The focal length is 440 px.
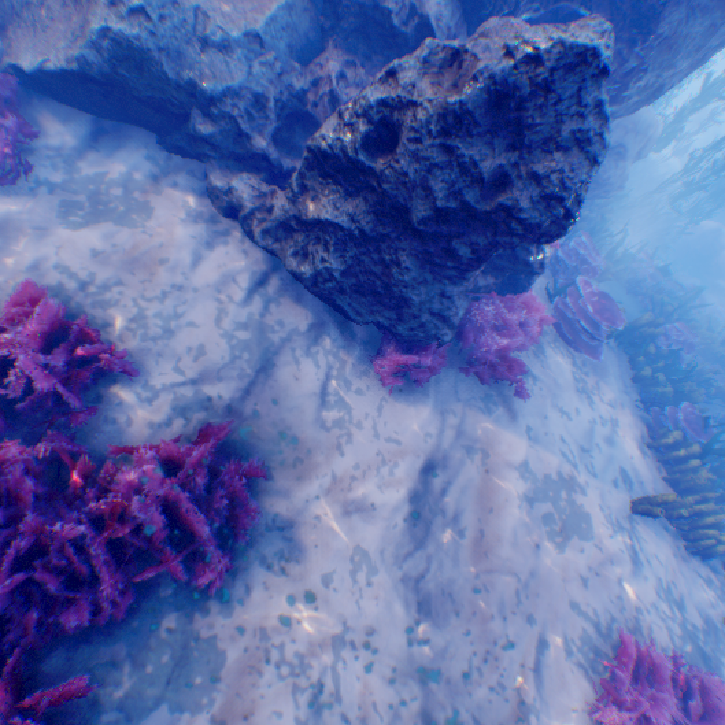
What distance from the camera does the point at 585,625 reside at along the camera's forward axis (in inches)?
219

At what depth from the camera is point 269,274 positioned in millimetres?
5889

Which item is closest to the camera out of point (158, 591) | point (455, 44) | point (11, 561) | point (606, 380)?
point (11, 561)

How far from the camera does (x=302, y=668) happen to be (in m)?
4.03

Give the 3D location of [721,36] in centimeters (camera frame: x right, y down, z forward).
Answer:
(545, -494, 691)

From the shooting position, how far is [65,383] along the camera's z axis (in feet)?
13.3

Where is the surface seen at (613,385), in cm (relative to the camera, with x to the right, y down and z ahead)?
(521, 50, 925)

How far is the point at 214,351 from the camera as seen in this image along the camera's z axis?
5.20 m

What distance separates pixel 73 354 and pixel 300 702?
3942 millimetres

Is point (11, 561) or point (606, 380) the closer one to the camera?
point (11, 561)

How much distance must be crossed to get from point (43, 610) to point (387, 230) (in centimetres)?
456

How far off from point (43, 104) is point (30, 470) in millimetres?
5236

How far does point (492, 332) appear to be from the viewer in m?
6.81

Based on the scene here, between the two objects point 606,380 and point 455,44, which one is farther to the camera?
point 606,380

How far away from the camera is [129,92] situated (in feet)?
18.2

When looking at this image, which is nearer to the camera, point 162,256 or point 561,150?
point 561,150

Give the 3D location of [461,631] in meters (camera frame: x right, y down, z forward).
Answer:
(1.12, 3.06, 4.95)

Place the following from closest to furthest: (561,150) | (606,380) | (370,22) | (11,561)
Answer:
(11,561), (561,150), (370,22), (606,380)

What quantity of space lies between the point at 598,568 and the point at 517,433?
2094mm

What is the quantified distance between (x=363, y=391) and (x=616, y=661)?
4619 millimetres

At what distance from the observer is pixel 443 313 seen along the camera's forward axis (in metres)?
5.74

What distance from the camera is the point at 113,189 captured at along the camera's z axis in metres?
5.91

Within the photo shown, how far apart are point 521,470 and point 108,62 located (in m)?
7.43
